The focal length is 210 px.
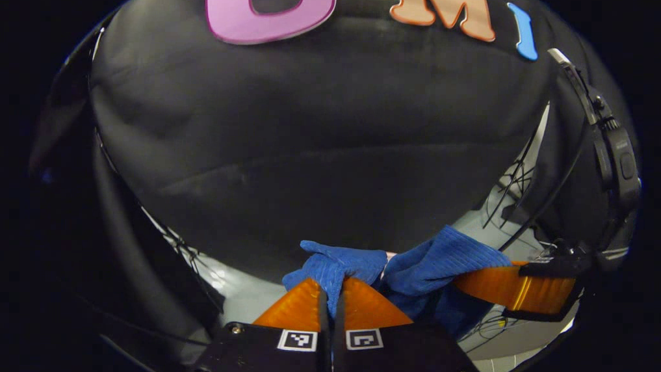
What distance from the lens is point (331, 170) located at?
475 mm

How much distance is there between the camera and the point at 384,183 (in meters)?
0.51

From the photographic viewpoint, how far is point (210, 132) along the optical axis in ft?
1.20

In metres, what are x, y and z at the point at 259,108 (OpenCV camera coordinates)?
(-0.140, -0.171, 0.364)

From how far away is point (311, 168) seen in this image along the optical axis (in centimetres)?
46.2

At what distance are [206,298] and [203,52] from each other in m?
0.95

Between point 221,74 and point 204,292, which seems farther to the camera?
point 204,292

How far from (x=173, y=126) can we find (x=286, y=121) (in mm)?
249

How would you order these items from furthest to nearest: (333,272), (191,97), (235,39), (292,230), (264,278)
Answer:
(264,278)
(292,230)
(191,97)
(235,39)
(333,272)

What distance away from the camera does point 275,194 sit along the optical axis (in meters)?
0.49

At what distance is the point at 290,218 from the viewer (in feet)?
1.80

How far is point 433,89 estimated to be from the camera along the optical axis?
37.4 centimetres

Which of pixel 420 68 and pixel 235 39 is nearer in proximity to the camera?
pixel 235 39

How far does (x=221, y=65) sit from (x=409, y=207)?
0.62 m

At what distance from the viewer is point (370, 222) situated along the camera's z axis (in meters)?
0.61

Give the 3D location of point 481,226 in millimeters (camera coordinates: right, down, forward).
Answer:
(856, 262, 932)

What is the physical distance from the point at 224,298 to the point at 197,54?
1083 mm

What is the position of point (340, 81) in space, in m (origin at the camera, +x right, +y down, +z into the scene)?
(0.020, -0.231, 0.359)

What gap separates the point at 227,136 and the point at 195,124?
7.7 centimetres

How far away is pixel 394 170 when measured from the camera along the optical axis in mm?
488

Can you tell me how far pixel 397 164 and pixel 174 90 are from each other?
537 mm

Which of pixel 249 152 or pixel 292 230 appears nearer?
pixel 249 152

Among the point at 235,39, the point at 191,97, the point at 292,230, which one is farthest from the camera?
the point at 292,230
